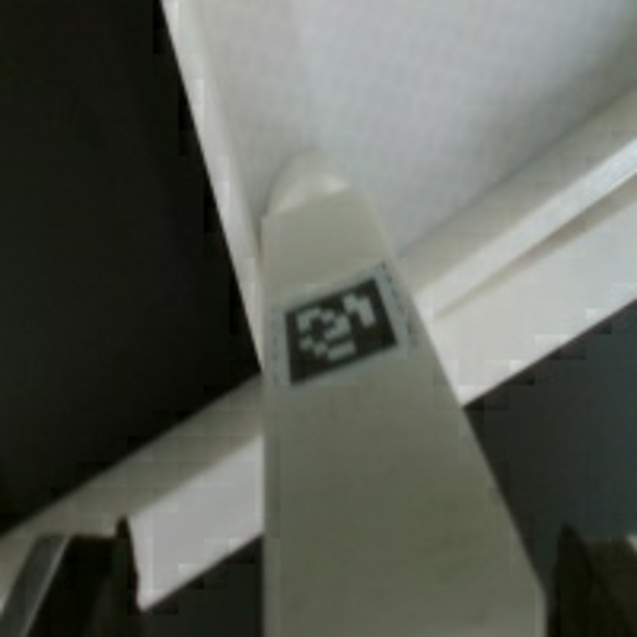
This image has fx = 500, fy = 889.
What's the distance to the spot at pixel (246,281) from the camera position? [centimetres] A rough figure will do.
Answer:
The camera is separated from the spot at pixel (246,281) by 16 centimeters.
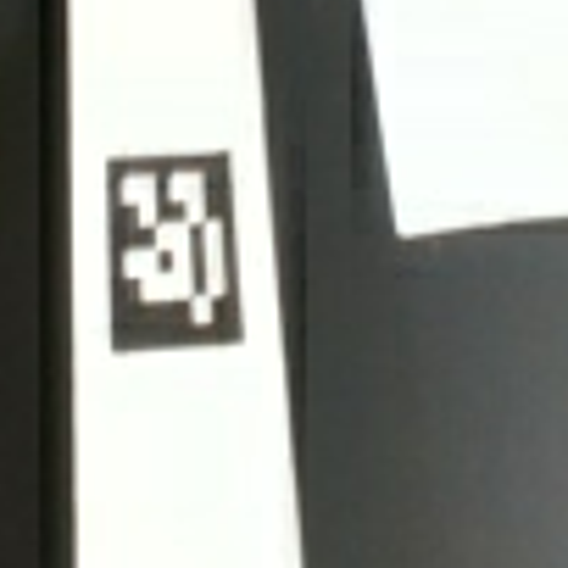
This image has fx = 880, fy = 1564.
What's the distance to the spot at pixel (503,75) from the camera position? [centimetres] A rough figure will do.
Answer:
The camera is separated from the spot at pixel (503,75) by 19 centimeters.
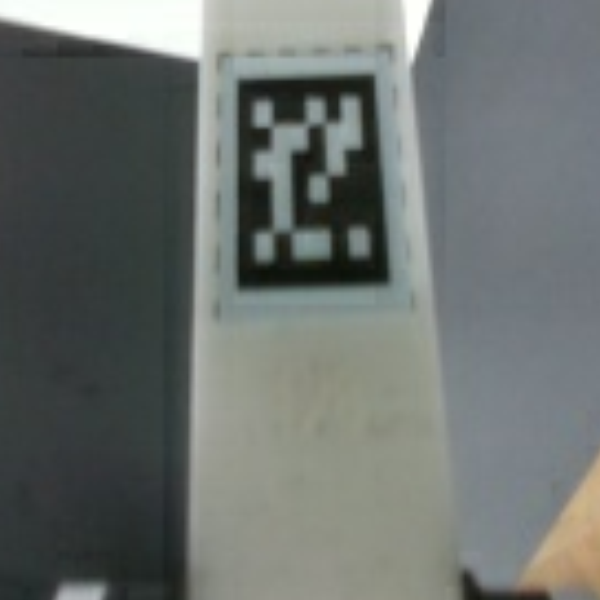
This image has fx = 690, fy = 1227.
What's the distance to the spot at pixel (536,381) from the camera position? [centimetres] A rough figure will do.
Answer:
The camera is separated from the spot at pixel (536,381) by 32 centimeters.
